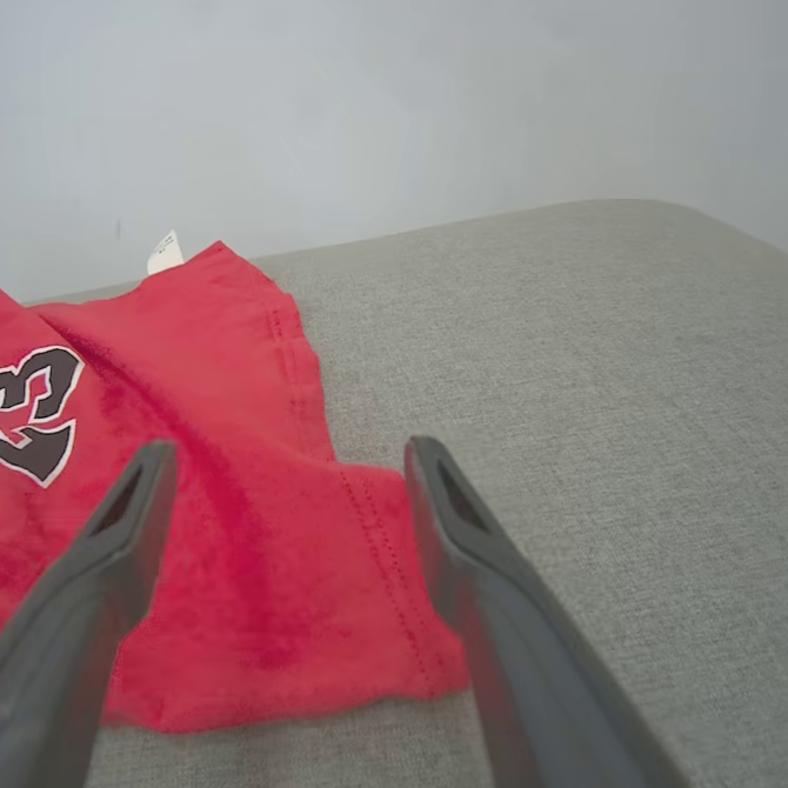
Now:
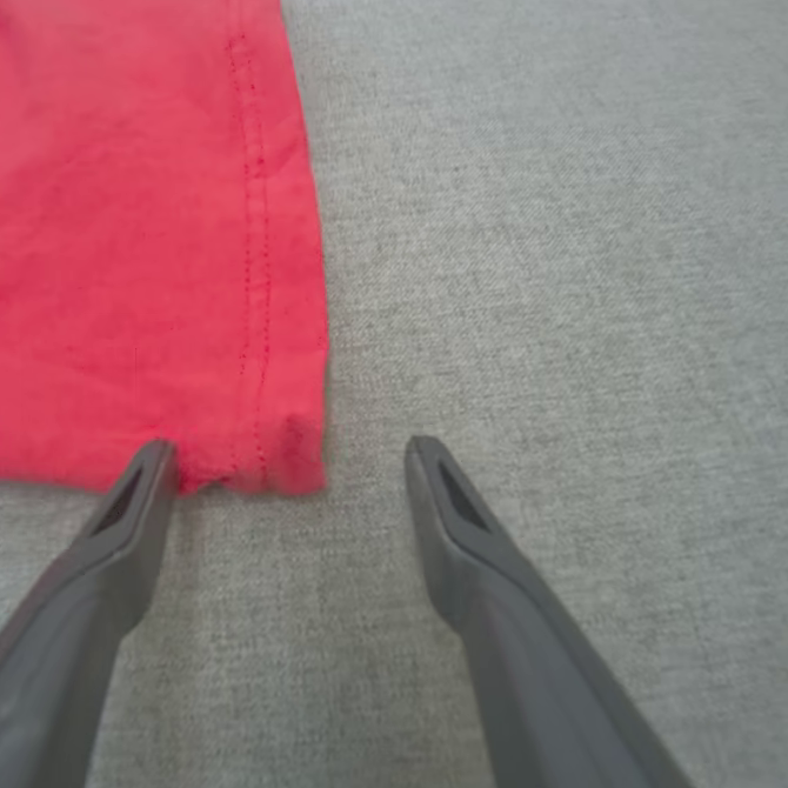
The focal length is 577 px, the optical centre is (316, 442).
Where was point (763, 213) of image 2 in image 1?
[695, 593]
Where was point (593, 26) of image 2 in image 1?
[551, 402]
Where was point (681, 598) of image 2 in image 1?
out of view
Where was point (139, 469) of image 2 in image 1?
on the gripper
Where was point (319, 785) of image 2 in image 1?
out of view
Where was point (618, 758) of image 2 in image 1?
on the gripper
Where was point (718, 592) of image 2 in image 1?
out of view
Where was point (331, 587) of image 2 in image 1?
out of view
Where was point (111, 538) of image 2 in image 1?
on the gripper
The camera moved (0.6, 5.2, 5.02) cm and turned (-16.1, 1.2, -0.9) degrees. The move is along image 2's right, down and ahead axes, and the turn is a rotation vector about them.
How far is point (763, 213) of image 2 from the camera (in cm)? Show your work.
Match in image 1: (695, 593)
Lens distortion: too large to triangulate
Depth: about 13.3 cm
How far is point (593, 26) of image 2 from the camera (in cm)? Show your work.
Match in image 1: (551, 402)
Lens distortion: too large to triangulate
Depth: about 18.2 cm
